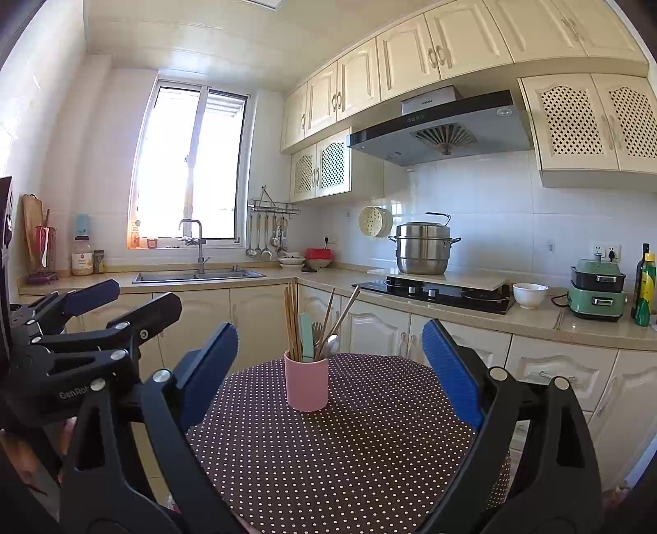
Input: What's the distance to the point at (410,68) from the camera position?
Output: About 39.3 in.
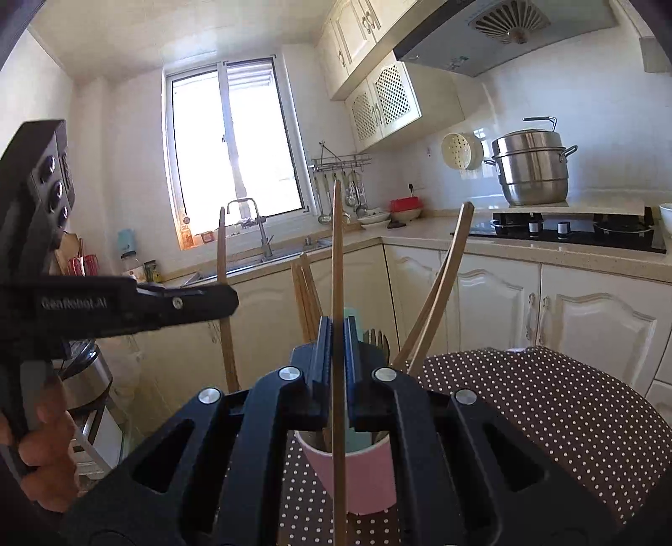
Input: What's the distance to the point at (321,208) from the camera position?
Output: About 67.8 in.
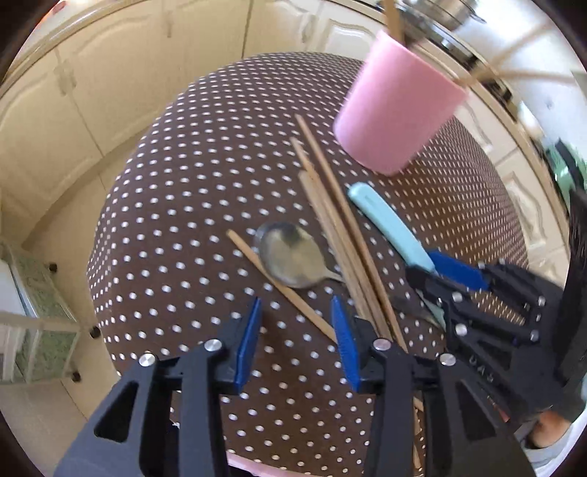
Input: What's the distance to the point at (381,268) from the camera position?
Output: About 6.2 in.
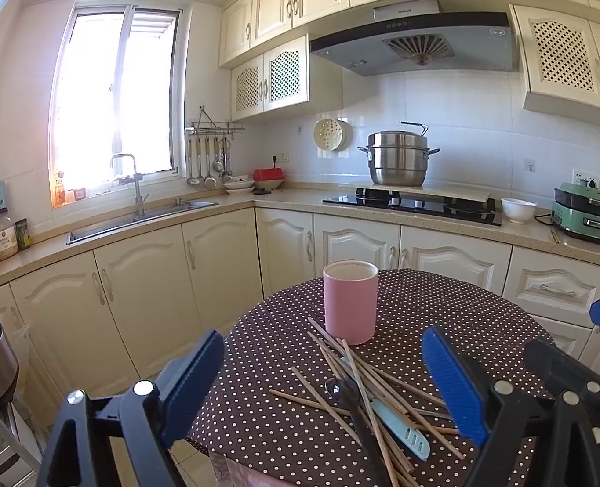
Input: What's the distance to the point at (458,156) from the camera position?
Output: About 46.3 in.
